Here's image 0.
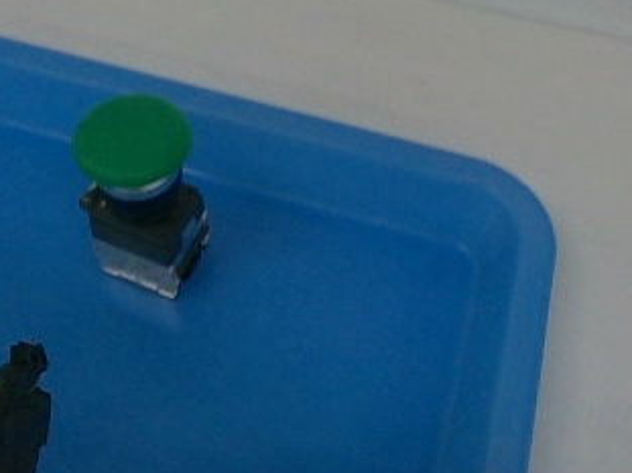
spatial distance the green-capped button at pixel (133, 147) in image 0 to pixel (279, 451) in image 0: 119 millimetres.
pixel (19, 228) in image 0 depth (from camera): 340 millimetres.
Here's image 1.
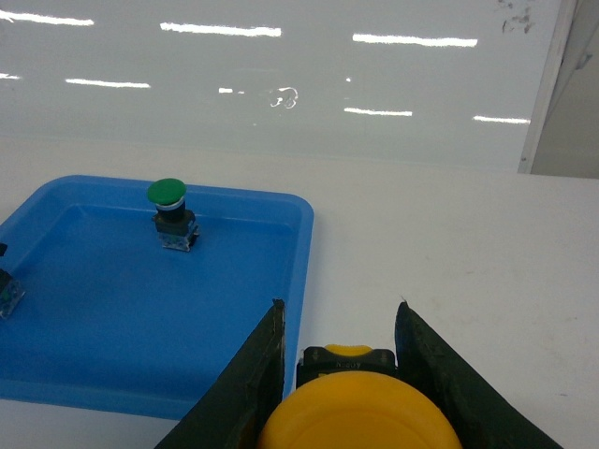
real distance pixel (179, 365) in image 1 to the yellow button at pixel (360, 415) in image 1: 301 millimetres.
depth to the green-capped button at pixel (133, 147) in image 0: 269 millimetres.
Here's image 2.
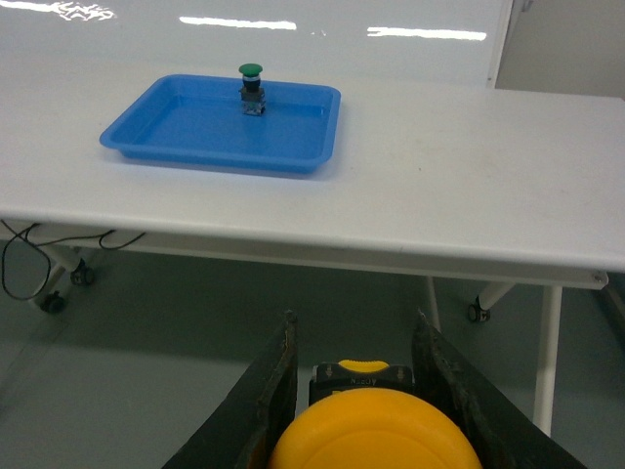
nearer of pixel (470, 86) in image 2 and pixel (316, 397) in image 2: Pixel (316, 397) in image 2.
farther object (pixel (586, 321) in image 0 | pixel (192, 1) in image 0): Pixel (192, 1) in image 0.
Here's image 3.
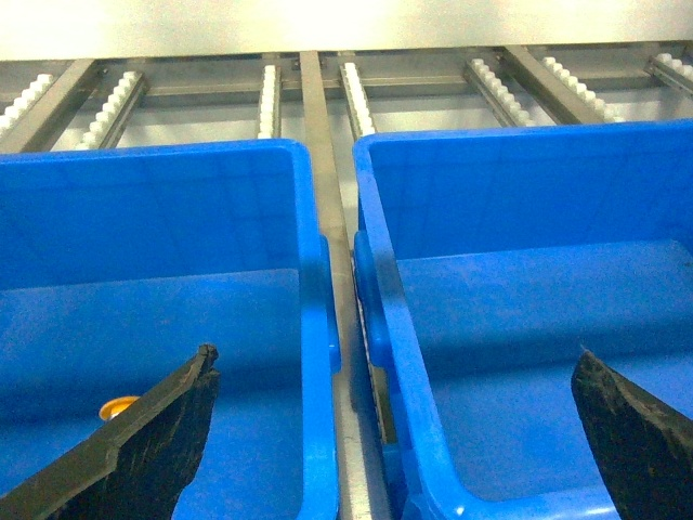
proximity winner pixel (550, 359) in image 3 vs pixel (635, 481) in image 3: Pixel (635, 481) in image 3.
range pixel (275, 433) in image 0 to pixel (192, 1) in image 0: 250 millimetres.
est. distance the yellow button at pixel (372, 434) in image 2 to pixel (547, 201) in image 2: 578 millimetres.
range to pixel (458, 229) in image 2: 495 millimetres.
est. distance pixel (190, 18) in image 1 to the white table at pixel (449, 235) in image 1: 461 millimetres.
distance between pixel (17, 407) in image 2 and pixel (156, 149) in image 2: 959 millimetres.
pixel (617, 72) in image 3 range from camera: 1085 millimetres.
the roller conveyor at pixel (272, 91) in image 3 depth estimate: 913 millimetres.
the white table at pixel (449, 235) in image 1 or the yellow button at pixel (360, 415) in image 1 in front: The yellow button.
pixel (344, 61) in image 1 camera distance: 543 millimetres.
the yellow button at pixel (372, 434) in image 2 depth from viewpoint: 65 millimetres.
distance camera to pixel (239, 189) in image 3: 414 millimetres.
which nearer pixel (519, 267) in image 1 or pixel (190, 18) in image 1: Pixel (519, 267) in image 1.
